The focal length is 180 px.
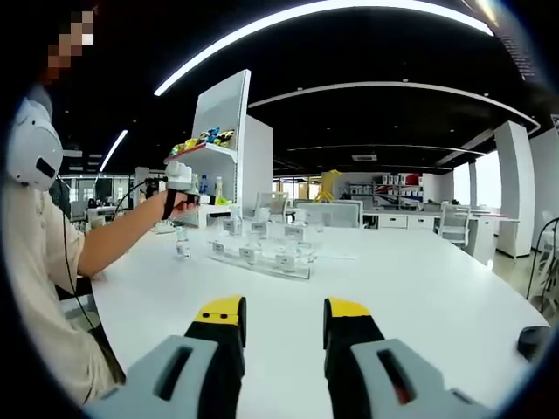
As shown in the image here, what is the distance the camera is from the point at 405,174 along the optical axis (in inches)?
177.66

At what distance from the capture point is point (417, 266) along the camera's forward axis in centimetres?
41.3

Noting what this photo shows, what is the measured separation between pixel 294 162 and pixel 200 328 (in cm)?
577.6

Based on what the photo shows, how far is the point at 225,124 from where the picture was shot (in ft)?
4.437

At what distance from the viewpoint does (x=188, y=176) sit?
43.4 cm

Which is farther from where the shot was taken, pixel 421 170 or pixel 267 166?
pixel 421 170

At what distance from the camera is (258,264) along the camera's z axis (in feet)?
1.507

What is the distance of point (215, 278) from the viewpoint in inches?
15.28

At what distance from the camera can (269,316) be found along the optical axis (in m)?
0.259

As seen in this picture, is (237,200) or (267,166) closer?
(237,200)

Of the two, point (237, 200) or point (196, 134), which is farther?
point (196, 134)

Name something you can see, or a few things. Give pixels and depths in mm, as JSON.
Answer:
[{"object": "single small bottle", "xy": [182, 246], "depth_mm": 500}, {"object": "rack", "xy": [260, 255], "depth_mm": 462}]

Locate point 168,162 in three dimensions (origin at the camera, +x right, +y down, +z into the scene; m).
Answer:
(-1.059, -0.426, 1.363)

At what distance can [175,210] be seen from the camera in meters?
0.420

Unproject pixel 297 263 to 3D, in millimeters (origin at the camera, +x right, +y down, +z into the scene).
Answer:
(25, 122, 412)

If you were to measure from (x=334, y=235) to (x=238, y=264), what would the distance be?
592 mm

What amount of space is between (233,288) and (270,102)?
3.633m

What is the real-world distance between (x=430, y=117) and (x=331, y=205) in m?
3.508
